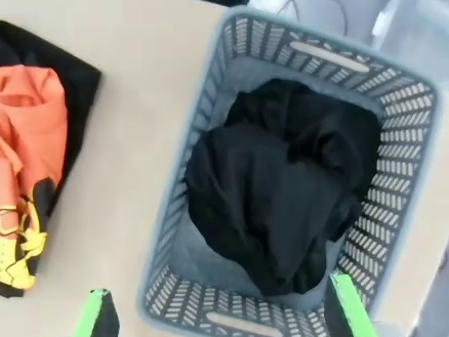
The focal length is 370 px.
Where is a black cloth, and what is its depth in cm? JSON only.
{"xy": [277, 177], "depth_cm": 32.1}
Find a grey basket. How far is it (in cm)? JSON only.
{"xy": [198, 294], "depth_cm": 41.8}
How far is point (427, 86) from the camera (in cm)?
31.8
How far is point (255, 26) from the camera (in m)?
0.323
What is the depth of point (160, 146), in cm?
43.5
